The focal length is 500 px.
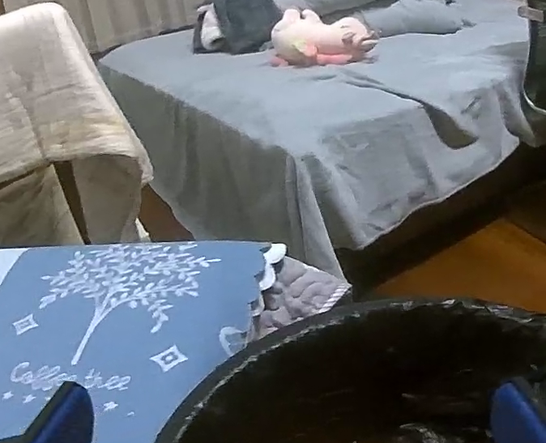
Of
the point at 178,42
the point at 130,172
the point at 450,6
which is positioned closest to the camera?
the point at 130,172

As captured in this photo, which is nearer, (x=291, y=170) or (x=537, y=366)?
(x=537, y=366)

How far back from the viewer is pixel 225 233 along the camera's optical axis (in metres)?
1.38

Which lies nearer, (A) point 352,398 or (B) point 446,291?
(A) point 352,398

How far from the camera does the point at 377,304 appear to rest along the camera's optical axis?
397 millimetres

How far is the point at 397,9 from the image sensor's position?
156.3cm

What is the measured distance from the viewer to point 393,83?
3.555ft

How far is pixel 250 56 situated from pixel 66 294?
4.053 feet

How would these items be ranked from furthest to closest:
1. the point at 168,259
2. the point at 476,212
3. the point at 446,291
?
the point at 476,212 → the point at 446,291 → the point at 168,259

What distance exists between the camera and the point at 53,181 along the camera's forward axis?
2092mm

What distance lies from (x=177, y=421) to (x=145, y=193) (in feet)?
5.34

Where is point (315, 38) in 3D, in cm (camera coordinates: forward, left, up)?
(127.7, -11.1, 49.4)

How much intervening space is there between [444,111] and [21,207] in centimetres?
170.1

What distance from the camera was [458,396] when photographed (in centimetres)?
39.2

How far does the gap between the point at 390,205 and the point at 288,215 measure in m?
0.25

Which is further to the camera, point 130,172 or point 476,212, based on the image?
point 476,212

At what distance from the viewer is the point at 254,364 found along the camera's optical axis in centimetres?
37.0

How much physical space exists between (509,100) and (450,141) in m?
0.24

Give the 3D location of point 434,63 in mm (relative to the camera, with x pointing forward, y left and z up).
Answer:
(1197, -414, 412)

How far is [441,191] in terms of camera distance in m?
1.14

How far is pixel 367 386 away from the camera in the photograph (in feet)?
1.34

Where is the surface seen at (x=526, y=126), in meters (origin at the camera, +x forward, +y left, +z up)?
(1.232, -0.694, 0.268)

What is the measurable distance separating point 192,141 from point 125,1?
165.1 centimetres
